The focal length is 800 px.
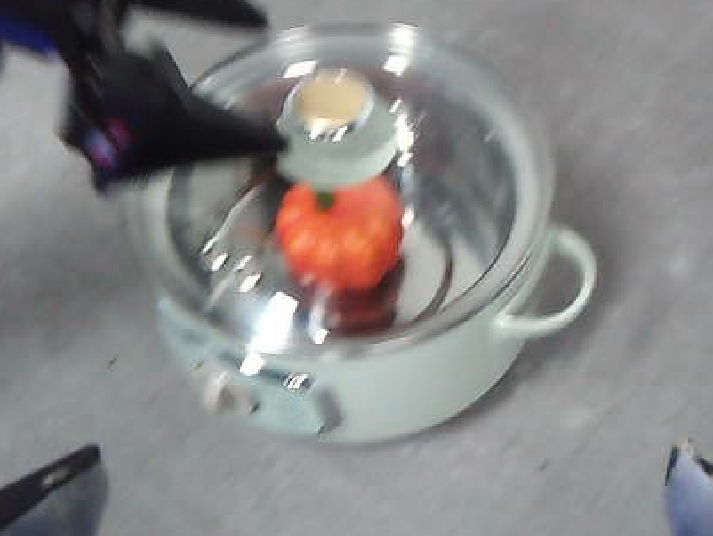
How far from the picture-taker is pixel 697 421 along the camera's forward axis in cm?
50.5

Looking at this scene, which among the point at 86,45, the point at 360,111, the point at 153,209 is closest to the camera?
the point at 86,45

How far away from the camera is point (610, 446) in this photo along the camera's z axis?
500 millimetres

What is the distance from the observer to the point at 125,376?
557 mm

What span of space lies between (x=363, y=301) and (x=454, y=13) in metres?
0.338

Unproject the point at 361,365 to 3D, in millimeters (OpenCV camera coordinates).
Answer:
(3, 49, 402)

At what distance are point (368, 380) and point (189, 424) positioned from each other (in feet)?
0.565

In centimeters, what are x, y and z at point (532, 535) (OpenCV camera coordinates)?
(10.6, 16.1, 47.3)

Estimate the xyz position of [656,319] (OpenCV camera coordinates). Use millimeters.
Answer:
(209, 36, 549)

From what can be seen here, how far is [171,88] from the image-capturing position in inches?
15.34

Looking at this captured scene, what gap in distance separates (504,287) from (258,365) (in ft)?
0.439

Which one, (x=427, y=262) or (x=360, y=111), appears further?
(x=427, y=262)

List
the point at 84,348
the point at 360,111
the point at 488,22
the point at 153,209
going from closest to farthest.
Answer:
the point at 360,111 < the point at 153,209 < the point at 84,348 < the point at 488,22

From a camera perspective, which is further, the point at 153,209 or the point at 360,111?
the point at 153,209

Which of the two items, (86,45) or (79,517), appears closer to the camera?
(79,517)

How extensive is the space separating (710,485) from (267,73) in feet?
1.485

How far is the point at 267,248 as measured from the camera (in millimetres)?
574

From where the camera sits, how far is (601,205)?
1.987 ft

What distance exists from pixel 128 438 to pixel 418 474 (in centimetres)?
19.2

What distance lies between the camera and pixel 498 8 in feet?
2.416

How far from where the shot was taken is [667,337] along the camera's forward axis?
0.540 m

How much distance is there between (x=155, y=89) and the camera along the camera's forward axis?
0.383 metres

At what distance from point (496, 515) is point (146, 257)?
0.258m
